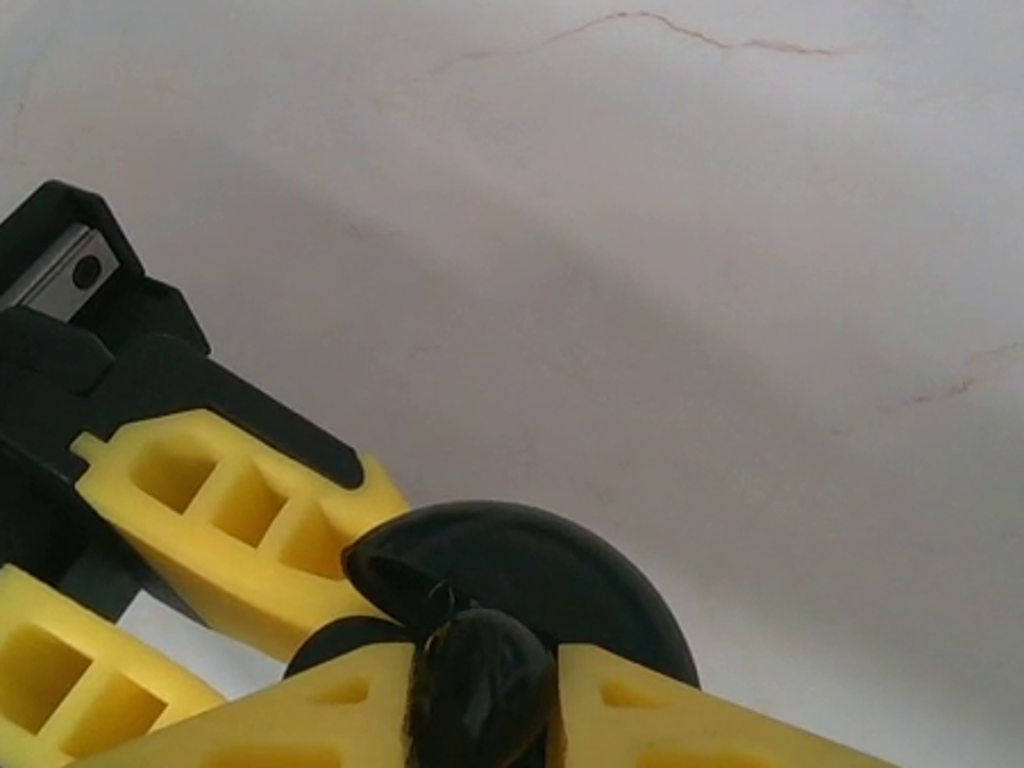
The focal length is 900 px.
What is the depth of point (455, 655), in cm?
8.2
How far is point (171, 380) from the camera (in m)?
0.13
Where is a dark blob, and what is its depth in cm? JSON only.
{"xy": [487, 685], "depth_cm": 7.9}
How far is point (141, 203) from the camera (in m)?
0.33
